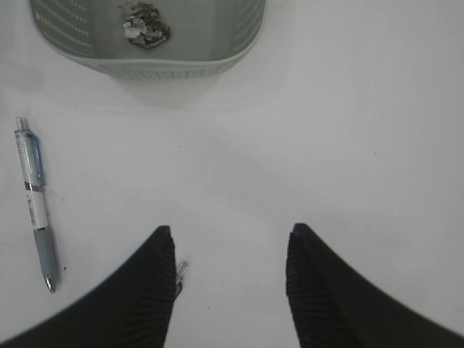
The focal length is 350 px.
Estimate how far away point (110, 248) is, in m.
0.312
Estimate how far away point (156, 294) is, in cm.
8.9
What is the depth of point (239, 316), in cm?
32.2
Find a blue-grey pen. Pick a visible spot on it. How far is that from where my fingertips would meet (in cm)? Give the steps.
Where the fingertips would meet: pixel (230, 234), depth ≈ 12.1 cm
Blue-grey pen: pixel (35, 203), depth ≈ 29.7 cm
Forward = object depth - fingertip depth = 29.7 - 12.1 = 17.6 cm
Right of the fingertips ≈ -16.3 cm
Down from the fingertips ≈ 1.0 cm
Total distance = √(forward² + right² + down²) = √(17.6² + (-16.3)² + 1.0²) = 24.0 cm
